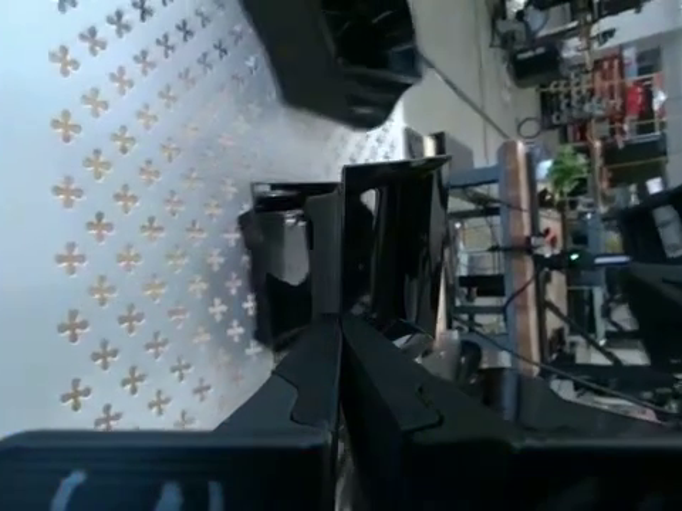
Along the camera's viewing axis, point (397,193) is 0.14 metres out.
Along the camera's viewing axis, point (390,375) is 0.07 metres out.
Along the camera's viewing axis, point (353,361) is 0.08 metres out.
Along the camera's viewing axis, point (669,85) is 4.36 metres out.
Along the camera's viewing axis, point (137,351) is 0.12 metres out.
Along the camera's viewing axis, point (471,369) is 0.69 metres out.
